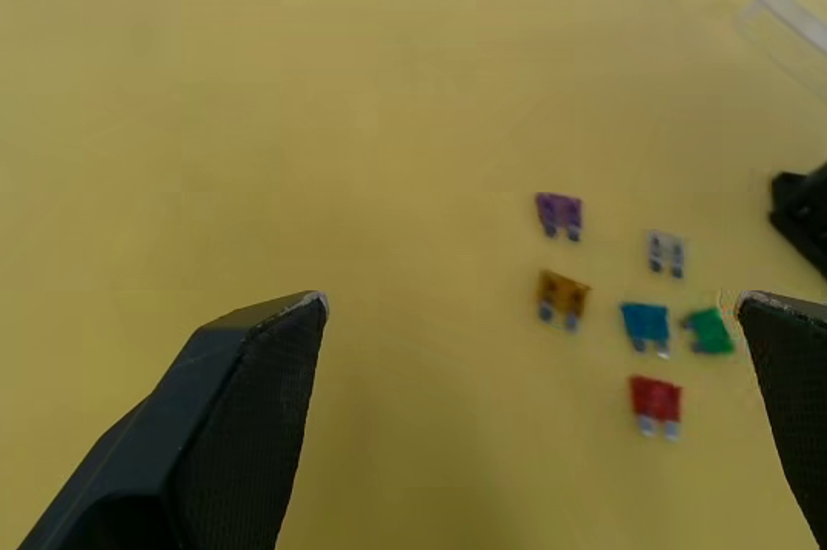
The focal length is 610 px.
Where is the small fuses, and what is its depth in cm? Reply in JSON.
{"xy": [631, 317], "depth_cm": 21.4}
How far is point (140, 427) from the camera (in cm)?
6.1
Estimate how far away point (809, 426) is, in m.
0.081
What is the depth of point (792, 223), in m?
0.269
